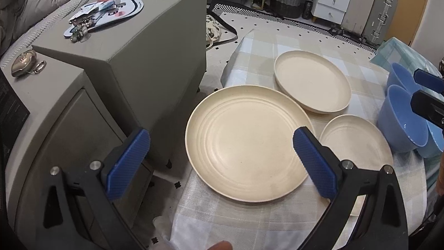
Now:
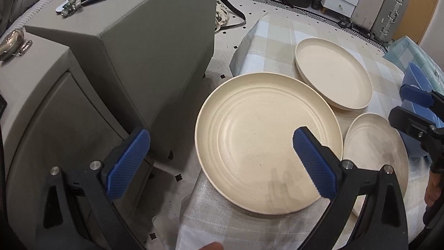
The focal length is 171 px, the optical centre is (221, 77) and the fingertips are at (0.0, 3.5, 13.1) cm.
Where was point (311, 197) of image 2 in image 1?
[293, 187]
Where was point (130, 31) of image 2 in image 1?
[130, 56]
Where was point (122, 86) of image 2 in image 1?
[126, 100]
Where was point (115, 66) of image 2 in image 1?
[120, 84]
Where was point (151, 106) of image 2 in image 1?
[150, 118]
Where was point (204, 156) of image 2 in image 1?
[193, 157]
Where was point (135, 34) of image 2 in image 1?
[135, 57]
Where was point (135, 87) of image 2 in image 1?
[136, 101]
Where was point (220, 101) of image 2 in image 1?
[206, 111]
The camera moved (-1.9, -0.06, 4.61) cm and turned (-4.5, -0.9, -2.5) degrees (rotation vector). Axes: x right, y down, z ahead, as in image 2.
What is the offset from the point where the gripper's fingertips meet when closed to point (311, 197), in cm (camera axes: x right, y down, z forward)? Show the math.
In image 1: (293, 187)
Lens distortion: too large to triangulate
Estimated depth ≈ 14.4 cm
Right of the camera ≈ 10.7 cm
Down from the camera ≈ 14.2 cm
From the fingertips = (right, down, depth) - fingertips = (10.7, 14.2, 14.4) - (0.0, 3.5, 13.1) = (10.7, 10.7, 1.3) cm
Between the fingers? no
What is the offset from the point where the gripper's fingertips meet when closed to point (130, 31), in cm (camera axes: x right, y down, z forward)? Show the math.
In image 1: (130, 56)
Lens distortion: too large to triangulate
Estimated depth ≈ 16.4 cm
Right of the camera ≈ -10.0 cm
Down from the camera ≈ -5.0 cm
From the fingertips = (right, down, depth) - fingertips = (-10.0, -5.0, 16.4) - (0.0, 3.5, 13.1) = (-10.0, -8.5, 3.3) cm
Between the fingers? no
